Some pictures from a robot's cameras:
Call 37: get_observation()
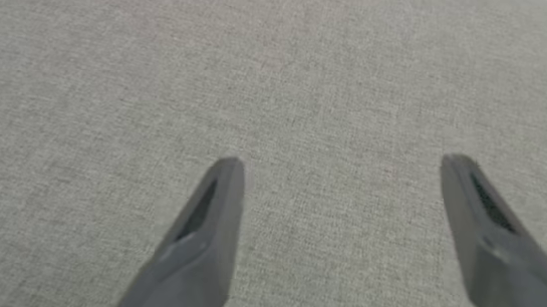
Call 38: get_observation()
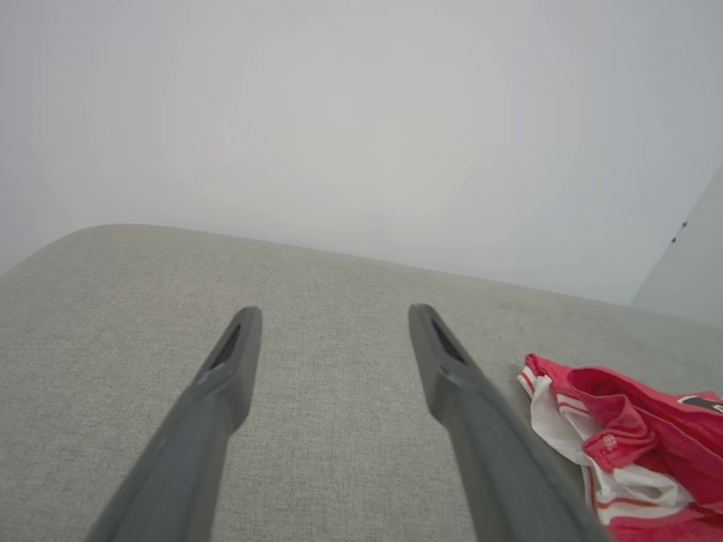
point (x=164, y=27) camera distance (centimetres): 47
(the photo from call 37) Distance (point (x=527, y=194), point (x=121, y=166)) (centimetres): 19
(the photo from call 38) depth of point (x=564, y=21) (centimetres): 52
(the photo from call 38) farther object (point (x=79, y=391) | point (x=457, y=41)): point (x=457, y=41)
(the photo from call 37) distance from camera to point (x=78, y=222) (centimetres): 20
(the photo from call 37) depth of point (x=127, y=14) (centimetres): 27
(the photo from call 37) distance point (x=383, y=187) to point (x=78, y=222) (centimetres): 12
